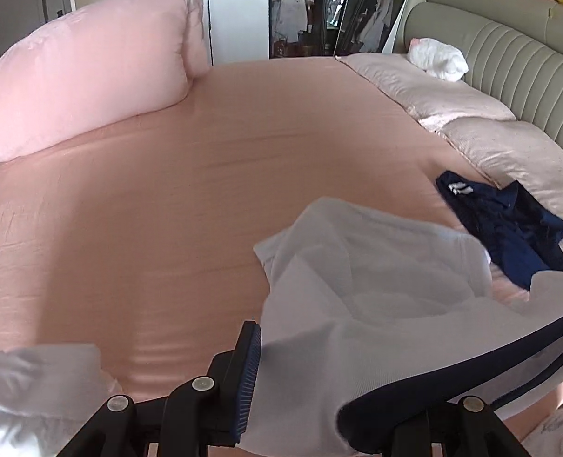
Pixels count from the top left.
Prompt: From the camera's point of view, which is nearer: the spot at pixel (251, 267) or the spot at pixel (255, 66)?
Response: spot at pixel (251, 267)

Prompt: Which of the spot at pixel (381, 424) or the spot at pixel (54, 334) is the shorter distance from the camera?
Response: spot at pixel (381, 424)

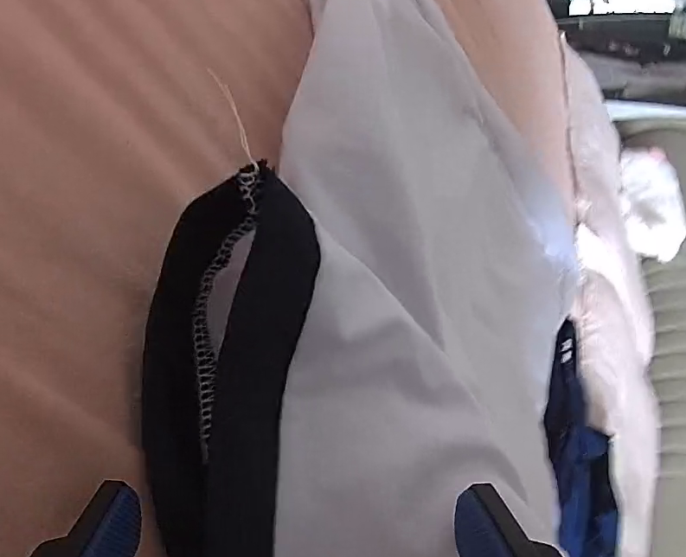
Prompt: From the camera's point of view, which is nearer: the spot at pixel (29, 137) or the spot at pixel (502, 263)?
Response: spot at pixel (29, 137)

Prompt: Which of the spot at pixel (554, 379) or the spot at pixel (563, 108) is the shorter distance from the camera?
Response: spot at pixel (554, 379)

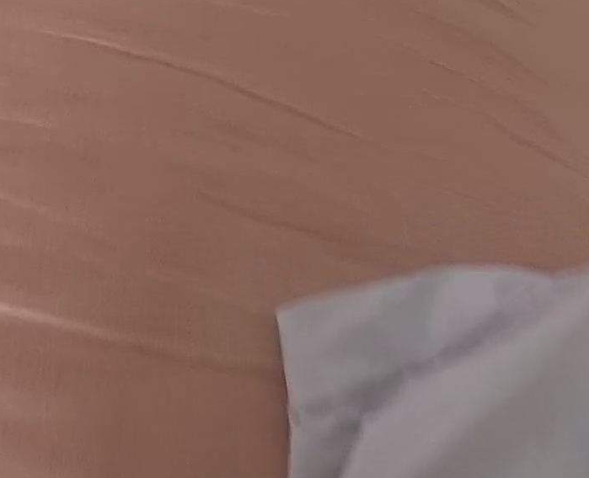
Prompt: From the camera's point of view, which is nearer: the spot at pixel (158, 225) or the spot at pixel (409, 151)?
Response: spot at pixel (158, 225)

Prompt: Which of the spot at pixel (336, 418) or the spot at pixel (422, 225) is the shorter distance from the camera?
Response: spot at pixel (336, 418)

